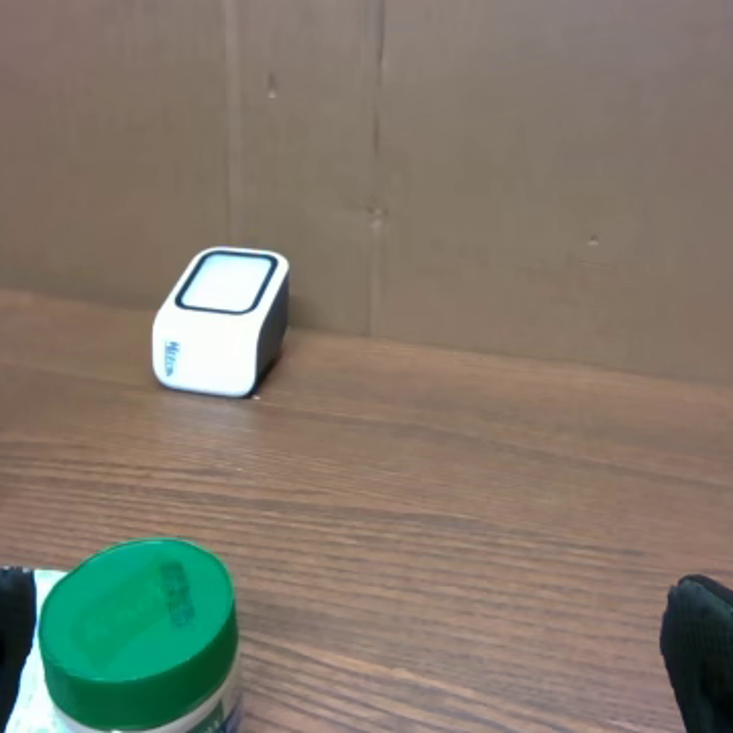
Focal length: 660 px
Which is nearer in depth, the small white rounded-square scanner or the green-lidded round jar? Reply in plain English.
That would be the green-lidded round jar.
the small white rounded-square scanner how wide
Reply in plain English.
11 centimeters
